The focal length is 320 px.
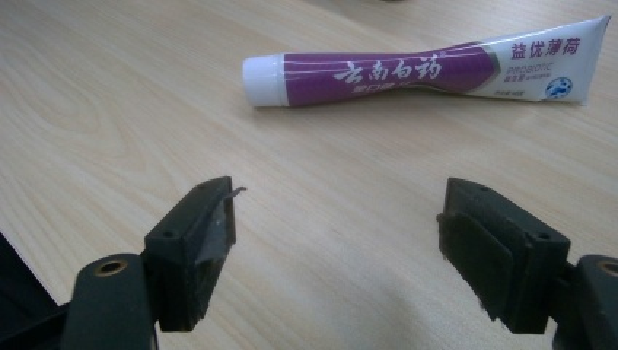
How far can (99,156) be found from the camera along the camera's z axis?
17.1cm

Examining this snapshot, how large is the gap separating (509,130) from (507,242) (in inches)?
5.07

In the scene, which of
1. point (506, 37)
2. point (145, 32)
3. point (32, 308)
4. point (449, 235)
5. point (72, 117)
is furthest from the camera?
point (145, 32)

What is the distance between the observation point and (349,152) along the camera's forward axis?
0.168 metres

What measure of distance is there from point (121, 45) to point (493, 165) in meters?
0.253

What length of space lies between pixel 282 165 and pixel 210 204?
8.6 centimetres

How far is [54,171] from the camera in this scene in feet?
0.547

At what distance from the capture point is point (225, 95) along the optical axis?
19.5 centimetres

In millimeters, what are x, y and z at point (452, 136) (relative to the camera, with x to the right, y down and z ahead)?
(78, -21, 171)

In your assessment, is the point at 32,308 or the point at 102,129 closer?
the point at 32,308

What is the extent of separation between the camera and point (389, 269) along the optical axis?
133mm

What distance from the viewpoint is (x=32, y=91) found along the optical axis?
202 mm

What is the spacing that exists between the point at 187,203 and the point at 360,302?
8.2 cm

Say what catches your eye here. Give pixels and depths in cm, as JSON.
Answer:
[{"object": "toothpaste tube", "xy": [429, 70], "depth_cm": 15.8}]

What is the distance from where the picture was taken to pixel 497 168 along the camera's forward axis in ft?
0.522

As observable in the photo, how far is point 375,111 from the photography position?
0.183 m

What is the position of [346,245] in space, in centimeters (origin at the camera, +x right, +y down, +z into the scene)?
(1.7, 3.1, 14.0)

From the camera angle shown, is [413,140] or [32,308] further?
[413,140]
